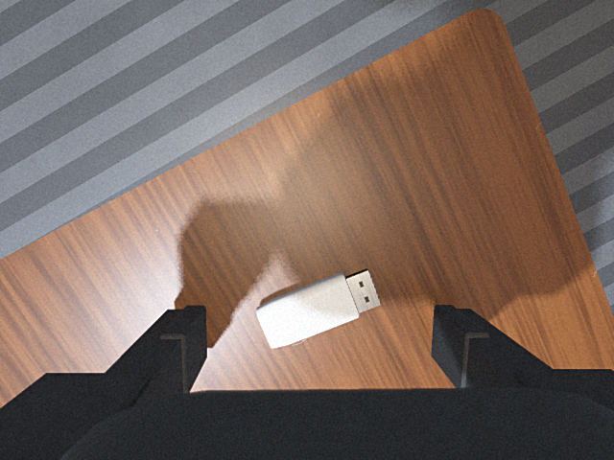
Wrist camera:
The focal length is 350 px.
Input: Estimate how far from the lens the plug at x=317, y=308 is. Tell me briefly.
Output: Depth: 13 cm.
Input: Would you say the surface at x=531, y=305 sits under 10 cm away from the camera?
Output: No
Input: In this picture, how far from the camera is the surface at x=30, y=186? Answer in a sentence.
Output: It's 12 cm away.
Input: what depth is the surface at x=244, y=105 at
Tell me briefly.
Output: 12 cm.
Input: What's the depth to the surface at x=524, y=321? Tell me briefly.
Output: Looks like 14 cm.
